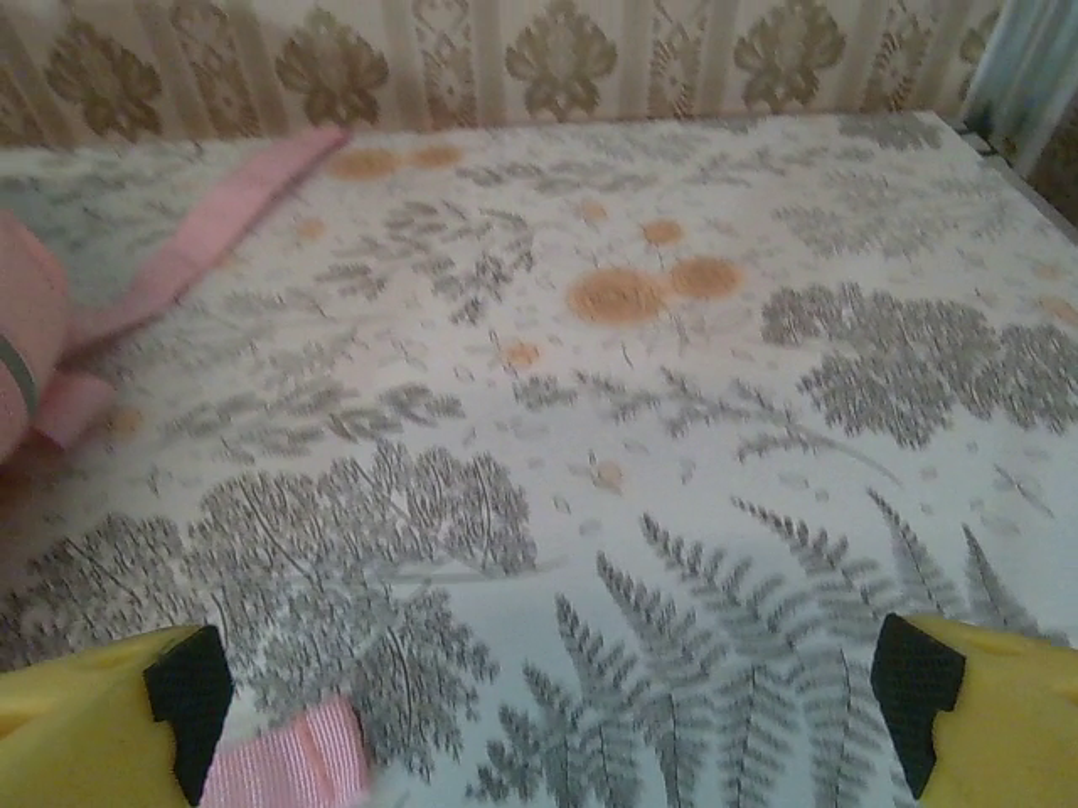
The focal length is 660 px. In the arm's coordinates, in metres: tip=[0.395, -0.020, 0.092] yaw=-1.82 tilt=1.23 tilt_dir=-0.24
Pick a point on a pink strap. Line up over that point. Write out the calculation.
Pink strap: pixel (305, 765)
Going straight down, the gripper lands at: (561, 806)
Error right in the image ≈ -0.060 m
Error up in the image ≈ 0.009 m
Image right, in the arm's axes = (cos(yaw), sin(yaw)) = (cos(-1.82), sin(-1.82)) = (-0.247, -0.969)
Image up, in the arm's axes = (-sin(yaw), cos(yaw)) = (0.969, -0.247)
Move = error right × image right + error up × image up = -0.060 × (-0.247, -0.969) + 0.009 × (0.969, -0.247) = (0.024, 0.056) m
Target = tip + move = (0.395, -0.020) + (0.024, 0.056) = (0.419, 0.036) m
Distance to move = √(0.024² + 0.056²) = 0.061 m
Lined up to begin with (within 0.02 m)? 0.061 ≥ 0.02, so no
